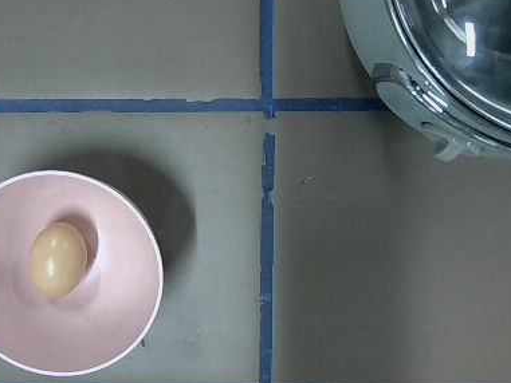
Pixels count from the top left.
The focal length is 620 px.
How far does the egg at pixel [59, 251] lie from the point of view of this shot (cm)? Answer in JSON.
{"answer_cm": 46.3}
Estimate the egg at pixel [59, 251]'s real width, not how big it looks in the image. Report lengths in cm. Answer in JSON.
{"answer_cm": 4.1}
